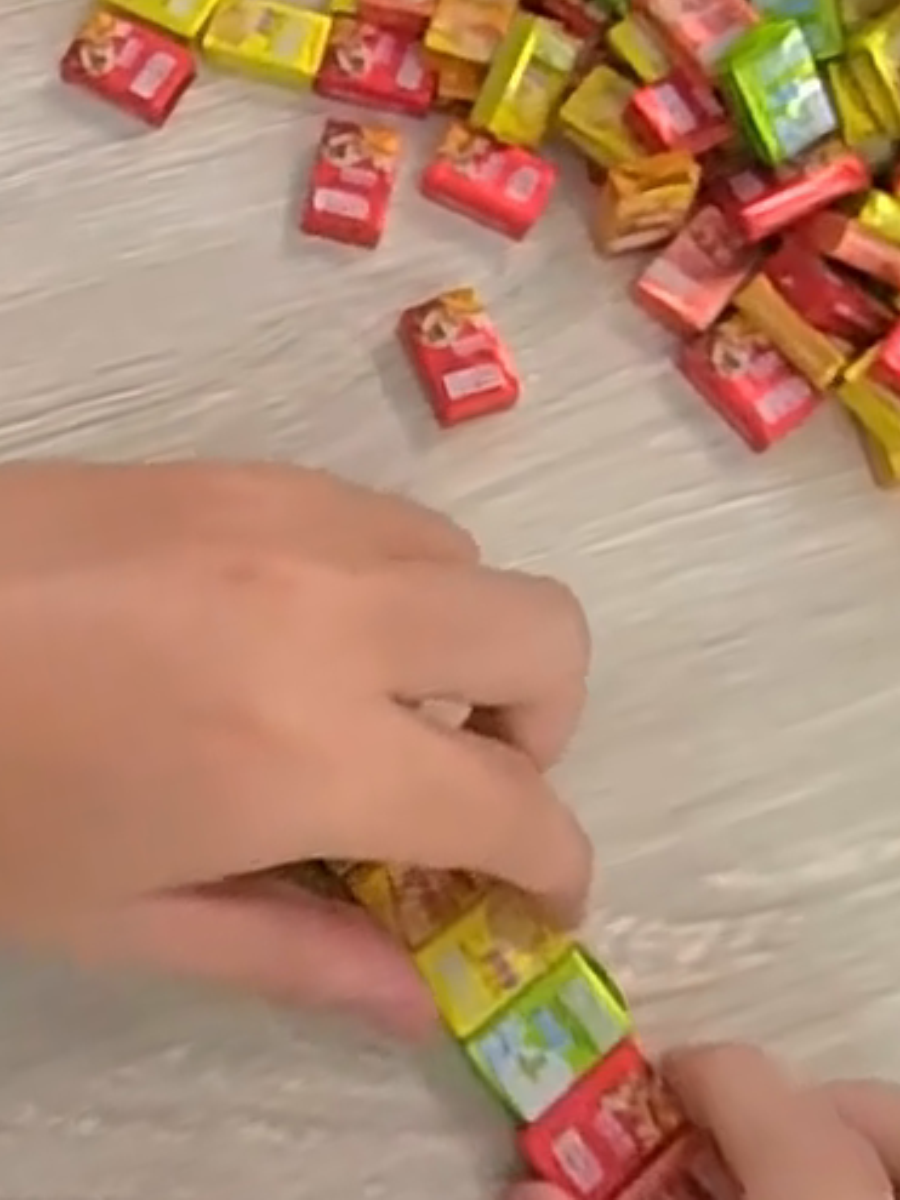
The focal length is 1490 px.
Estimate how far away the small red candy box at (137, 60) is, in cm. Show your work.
Edges: (74, 36), (185, 94)
Actual span ≈ 2.8 cm
Span in the image = √((185 − 74)² + (94 − 36)²) = 125 px
Depth = focal length × actual span / span in the image = 1490 × 2.8 / 125 = 33.4 cm
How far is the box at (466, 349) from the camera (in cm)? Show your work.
Edges: (433, 296), (486, 416)
Actual span ≈ 2.7 cm
Span in the image = √((486 − 433)² + (416 − 296)²) = 131 px
Depth = focal length × actual span / span in the image = 1490 × 2.7 / 131 = 30.7 cm
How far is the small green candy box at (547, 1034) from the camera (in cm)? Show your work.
Edges: (489, 1090), (614, 981)
Actual span ≈ 2.8 cm
Span in the image = √((614 − 489)² + (1090 − 981)²) = 166 px
Depth = focal length × actual span / span in the image = 1490 × 2.8 / 166 = 25.1 cm
